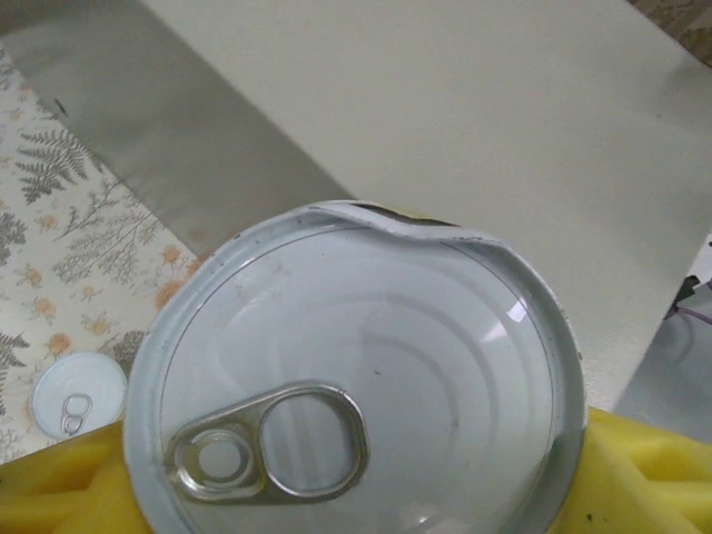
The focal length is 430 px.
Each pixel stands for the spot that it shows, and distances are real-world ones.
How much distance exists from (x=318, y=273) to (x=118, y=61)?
0.233 metres

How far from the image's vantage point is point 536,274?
7.0 cm

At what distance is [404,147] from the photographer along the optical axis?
173 mm

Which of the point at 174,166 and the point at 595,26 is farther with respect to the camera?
the point at 174,166

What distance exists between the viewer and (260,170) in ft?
0.659

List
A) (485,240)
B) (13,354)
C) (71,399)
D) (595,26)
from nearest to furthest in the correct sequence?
(485,240)
(595,26)
(71,399)
(13,354)

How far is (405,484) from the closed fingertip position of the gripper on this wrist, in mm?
24

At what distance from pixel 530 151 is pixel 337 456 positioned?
163 millimetres

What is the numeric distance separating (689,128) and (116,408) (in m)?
0.452

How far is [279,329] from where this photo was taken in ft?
0.226

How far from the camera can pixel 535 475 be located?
6.6 cm

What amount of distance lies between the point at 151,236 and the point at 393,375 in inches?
19.07

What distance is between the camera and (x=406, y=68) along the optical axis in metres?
0.188

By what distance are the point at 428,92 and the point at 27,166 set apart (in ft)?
1.645

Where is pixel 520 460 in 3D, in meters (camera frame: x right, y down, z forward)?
(0.027, 0.032, 0.072)

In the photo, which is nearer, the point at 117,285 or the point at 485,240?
the point at 485,240

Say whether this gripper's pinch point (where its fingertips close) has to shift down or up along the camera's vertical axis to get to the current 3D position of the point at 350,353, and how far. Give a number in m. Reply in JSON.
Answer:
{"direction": "up", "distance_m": 0.021}

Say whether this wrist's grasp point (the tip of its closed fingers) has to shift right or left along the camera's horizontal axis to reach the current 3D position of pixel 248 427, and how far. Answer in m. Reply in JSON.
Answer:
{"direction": "left", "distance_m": 0.019}

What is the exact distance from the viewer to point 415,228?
0.221ft

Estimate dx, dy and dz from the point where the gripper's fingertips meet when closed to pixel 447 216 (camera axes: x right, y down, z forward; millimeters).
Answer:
(32, -54, 73)

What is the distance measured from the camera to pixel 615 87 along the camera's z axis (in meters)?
0.214

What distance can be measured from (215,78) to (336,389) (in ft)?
0.491

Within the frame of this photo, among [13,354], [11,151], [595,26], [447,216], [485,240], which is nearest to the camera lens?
[485,240]

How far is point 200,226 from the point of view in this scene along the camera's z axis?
36.6 cm

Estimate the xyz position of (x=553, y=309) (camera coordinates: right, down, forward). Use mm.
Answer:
(32, 7, 71)

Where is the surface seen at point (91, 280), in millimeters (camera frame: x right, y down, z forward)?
(-285, 14, 457)

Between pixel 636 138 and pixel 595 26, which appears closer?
pixel 636 138
